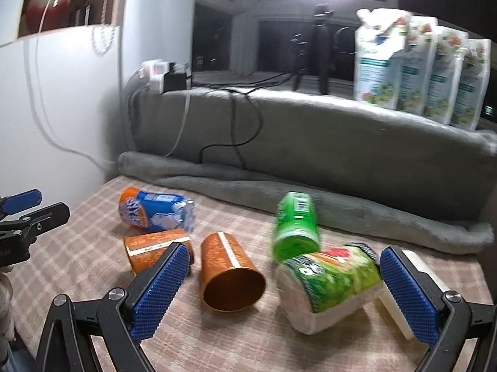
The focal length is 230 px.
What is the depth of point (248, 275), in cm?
25.2
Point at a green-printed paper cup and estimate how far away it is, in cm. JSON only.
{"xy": [330, 285], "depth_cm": 19.1}
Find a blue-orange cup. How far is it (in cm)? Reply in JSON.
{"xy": [157, 209], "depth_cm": 30.5}
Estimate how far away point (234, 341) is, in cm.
19.9
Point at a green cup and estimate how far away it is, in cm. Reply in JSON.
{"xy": [296, 223], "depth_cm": 29.6}
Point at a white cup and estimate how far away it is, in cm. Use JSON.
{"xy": [395, 313], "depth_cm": 20.8}
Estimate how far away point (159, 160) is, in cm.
46.3
